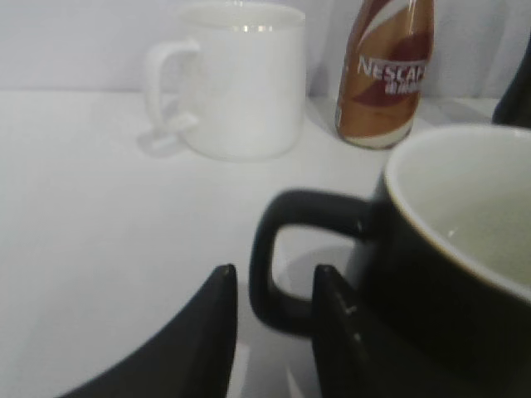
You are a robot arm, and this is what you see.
Q: How far should the fingers shift up or down, in the wrist frame, to be in line with the cup near (441, 260)? I need it in cm. Answer in JSON. Use signs: + is up.
A: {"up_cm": 3.2}
Q: Gripper needs to face the white mug near (242, 93). What's the shift across and up/down? I need it in cm. Answer in JSON. Count right and up as positive.
A: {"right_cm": -1.8, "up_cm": 3.9}
Q: Report the distance the white mug near (242, 93) lies ahead of the fingertips along the gripper's heading. I need it in cm. Answer in JSON.
A: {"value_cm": 15.2}
Q: Operator check: the cup near (441, 260) left or right of TCP? Answer in JSON.
A: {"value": "right"}
